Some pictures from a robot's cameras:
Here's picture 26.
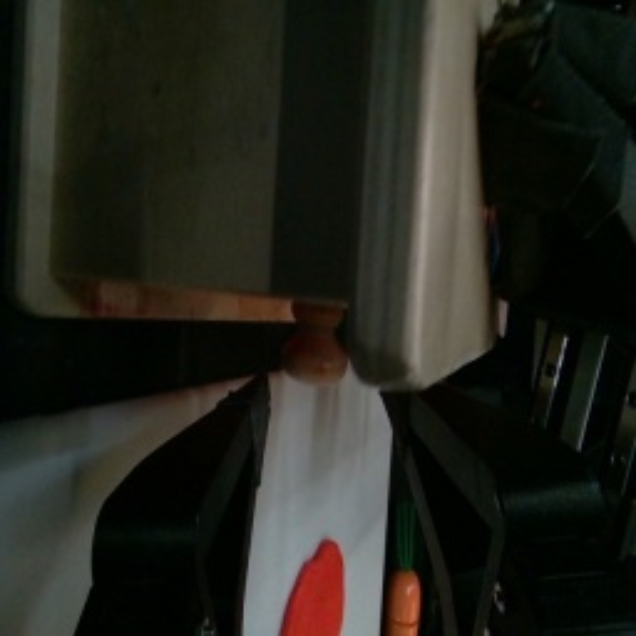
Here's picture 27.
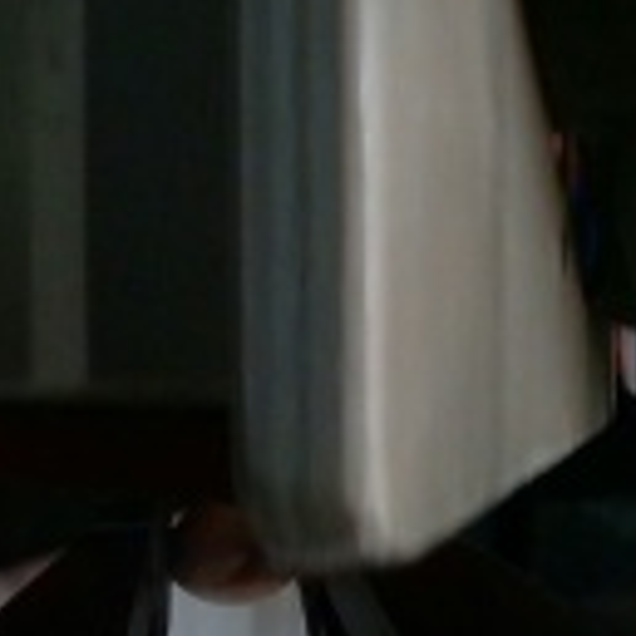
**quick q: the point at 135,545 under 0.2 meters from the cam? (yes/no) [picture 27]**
Yes

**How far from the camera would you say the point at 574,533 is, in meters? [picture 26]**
The camera sees the point at 574,533 at a depth of 0.073 meters.

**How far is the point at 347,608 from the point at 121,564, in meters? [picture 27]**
The segment joining the point at 347,608 and the point at 121,564 has a length of 0.030 meters.

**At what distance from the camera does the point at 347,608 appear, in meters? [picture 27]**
The point at 347,608 appears at a camera distance of 0.101 meters.

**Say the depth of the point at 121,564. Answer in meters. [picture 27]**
Looking through the camera, the point at 121,564 is about 0.100 meters away.

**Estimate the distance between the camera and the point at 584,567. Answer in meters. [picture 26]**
Along the camera's viewing axis, the point at 584,567 is 0.070 meters out.

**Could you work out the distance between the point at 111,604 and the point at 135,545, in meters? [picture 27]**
The vector from the point at 111,604 to the point at 135,545 has a length of 0.016 meters.

